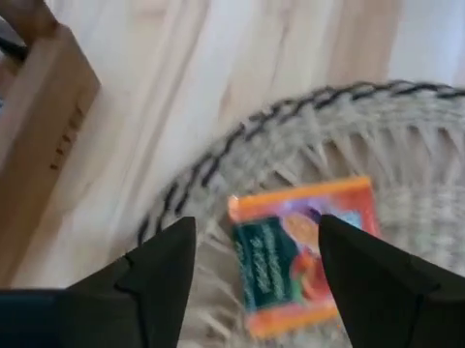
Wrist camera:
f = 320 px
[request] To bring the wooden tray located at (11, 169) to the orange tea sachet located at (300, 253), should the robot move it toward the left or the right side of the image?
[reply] Right
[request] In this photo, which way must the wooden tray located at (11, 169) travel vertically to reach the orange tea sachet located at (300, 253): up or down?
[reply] Down
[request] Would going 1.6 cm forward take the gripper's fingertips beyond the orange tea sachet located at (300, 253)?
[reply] No
